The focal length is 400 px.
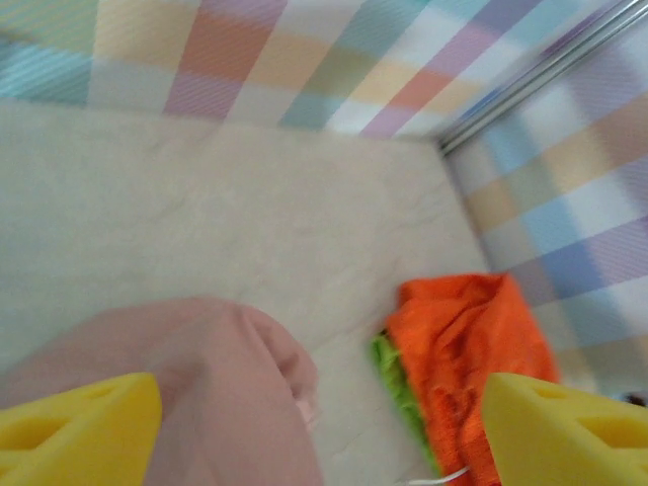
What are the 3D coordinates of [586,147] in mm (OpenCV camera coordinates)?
(464, -168, 679)

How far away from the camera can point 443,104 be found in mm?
732

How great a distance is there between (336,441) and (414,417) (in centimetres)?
11.9

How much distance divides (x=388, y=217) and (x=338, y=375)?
29.1cm

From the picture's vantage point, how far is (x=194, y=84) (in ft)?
1.614

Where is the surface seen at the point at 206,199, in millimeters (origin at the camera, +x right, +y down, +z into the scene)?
(-143, -57, 507)

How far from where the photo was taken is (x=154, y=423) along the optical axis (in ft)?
0.302

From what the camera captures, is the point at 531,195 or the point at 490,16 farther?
the point at 531,195

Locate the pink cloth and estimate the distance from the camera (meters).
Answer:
[223,395], 0.366 meters

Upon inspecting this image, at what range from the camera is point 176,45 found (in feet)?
1.412

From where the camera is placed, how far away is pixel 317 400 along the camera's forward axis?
48.2 centimetres

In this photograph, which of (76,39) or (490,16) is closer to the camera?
(76,39)

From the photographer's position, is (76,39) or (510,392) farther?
(76,39)

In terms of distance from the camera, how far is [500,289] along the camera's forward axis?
60.0 centimetres

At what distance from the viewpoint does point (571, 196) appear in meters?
0.703

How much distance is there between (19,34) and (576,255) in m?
0.842

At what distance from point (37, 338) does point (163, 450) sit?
15.5 cm

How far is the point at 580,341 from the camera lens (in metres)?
0.709
